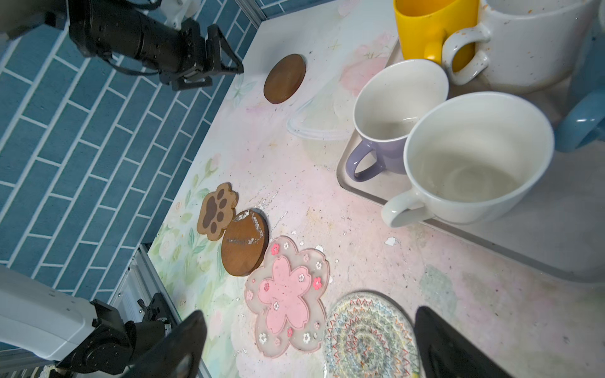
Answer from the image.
farther one between the spot at pixel (156,37) and the spot at pixel (80,151)	The spot at pixel (80,151)
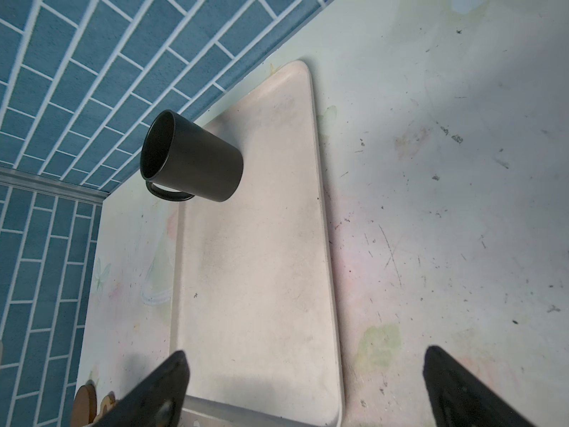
farther one between the spot at pixel (305,379) and the spot at pixel (303,135)	The spot at pixel (303,135)
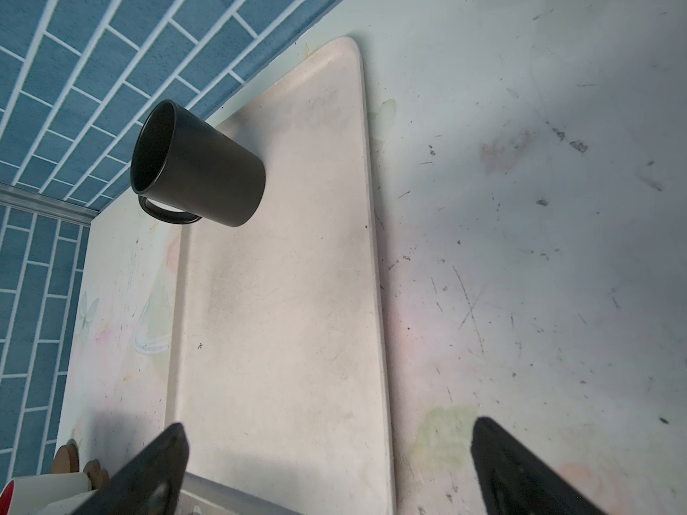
farther one between the spot at pixel (210,409) and the spot at pixel (444,430)	The spot at pixel (210,409)
